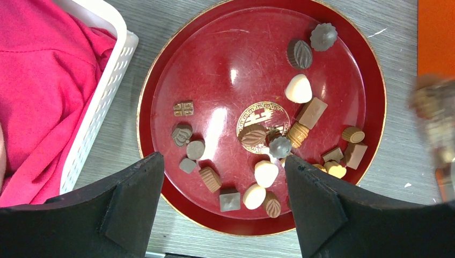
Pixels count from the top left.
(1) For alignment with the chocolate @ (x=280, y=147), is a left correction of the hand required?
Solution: no
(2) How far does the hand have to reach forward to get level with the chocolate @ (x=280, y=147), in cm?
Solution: 8.5
